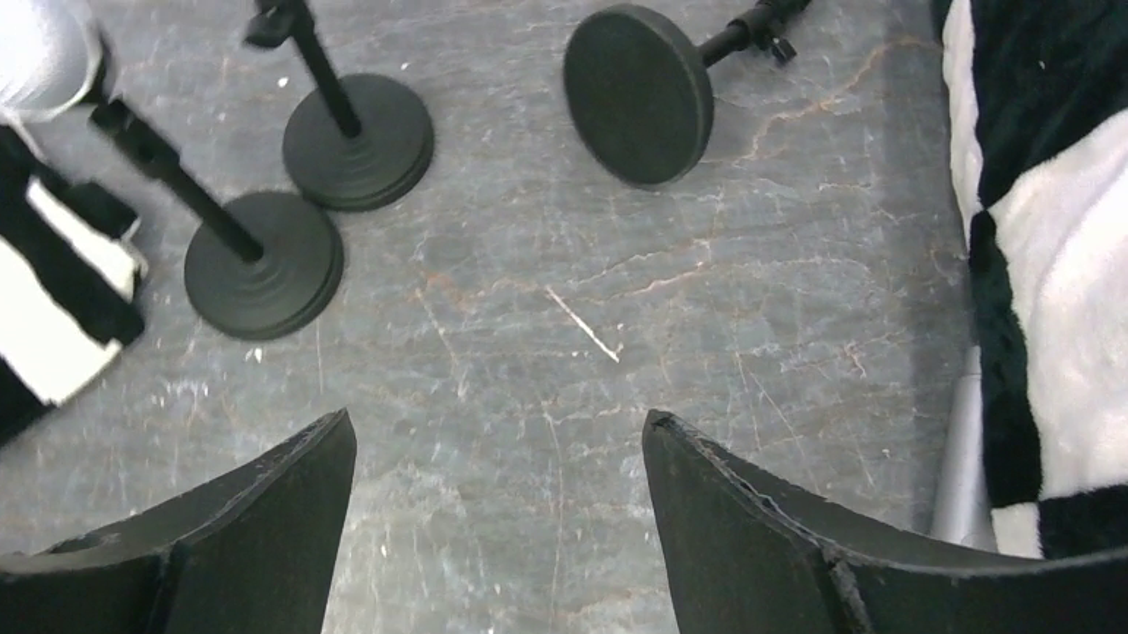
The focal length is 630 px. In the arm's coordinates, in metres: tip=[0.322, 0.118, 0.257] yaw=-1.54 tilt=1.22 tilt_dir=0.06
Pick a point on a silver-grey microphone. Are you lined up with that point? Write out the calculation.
Silver-grey microphone: at (5, 54)
Going straight down, the gripper lands at: (535, 512)
Offset right in the image ≈ -0.148 m
Offset up in the image ≈ 0.113 m
Image right, in the arm's axes = (cos(yaw), sin(yaw)) = (cos(-1.54), sin(-1.54)) = (0.031, -1.000)
Image up, in the arm's axes = (-sin(yaw), cos(yaw)) = (1.000, 0.031)
Move = offset right × image right + offset up × image up = -0.148 × (0.031, -1.000) + 0.113 × (1.000, 0.031) = (0.108, 0.152) m
New position = tip + move = (0.322, 0.118) + (0.108, 0.152) = (0.430, 0.270) m
Length of the move = √(0.108² + 0.152²) = 0.186 m
Lined up (within 0.02 m)? 0.186 ≥ 0.02, so no
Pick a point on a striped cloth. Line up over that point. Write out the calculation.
Striped cloth: at (13, 267)
Going straight down, the gripper lands at: (535, 512)
Offset right in the image ≈ -0.346 m
Offset up in the image ≈ 0.158 m
Image right, in the arm's axes = (cos(yaw), sin(yaw)) = (cos(-1.54), sin(-1.54)) = (0.031, -1.000)
Image up, in the arm's axes = (-sin(yaw), cos(yaw)) = (1.000, 0.031)
Move = offset right × image right + offset up × image up = -0.346 × (0.031, -1.000) + 0.158 × (1.000, 0.031) = (0.147, 0.351) m
New position = tip + move = (0.322, 0.118) + (0.147, 0.351) = (0.469, 0.469) m
Length of the move = √(0.147² + 0.351²) = 0.381 m
Lined up before the move (within 0.02 m)? 0.381 ≥ 0.02, so no
